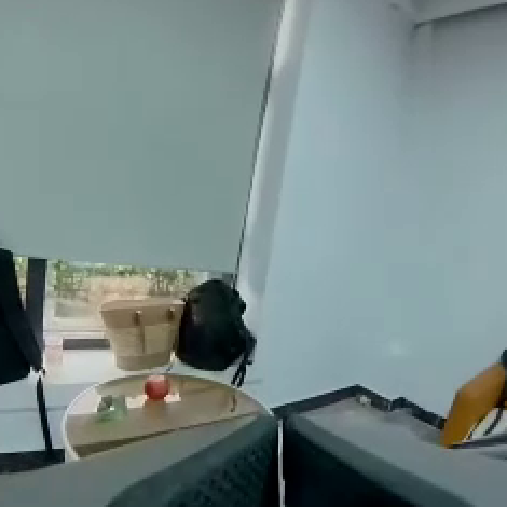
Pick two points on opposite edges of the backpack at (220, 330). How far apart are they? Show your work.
True size ≈ 31.1 cm
Edge pixels: (183, 322), (252, 338)
Size in pixels = sqrt((252 - 183)^2 + (338 - 322)^2) = 71 px
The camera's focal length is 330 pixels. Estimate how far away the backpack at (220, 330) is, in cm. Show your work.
Distance = focal length * true size / size in pixels = 330 * 31.1 / 71 = 144.5 cm
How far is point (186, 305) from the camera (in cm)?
141.3
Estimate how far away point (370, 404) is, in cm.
212.5
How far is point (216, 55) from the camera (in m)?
1.437
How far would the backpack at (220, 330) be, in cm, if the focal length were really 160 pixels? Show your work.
Distance = focal length * true size / size in pixels = 160 * 31.1 / 71 = 70.1 cm
